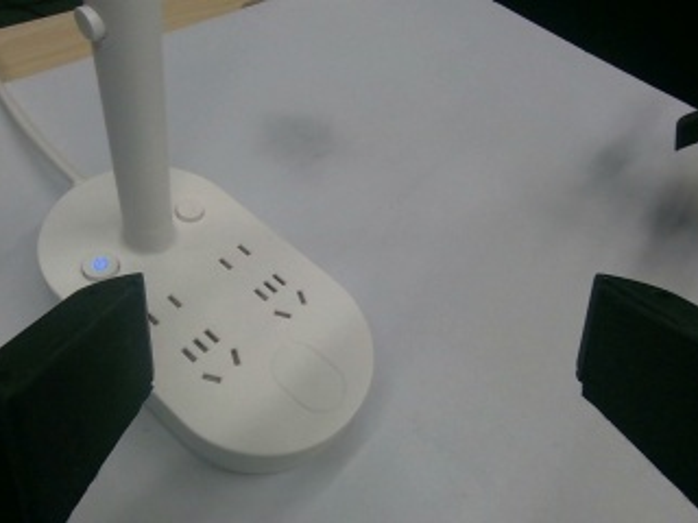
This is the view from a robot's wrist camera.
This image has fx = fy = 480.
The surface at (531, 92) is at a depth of 18 in.
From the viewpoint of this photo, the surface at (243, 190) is 12 in away.
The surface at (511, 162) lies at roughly 15 in from the camera.
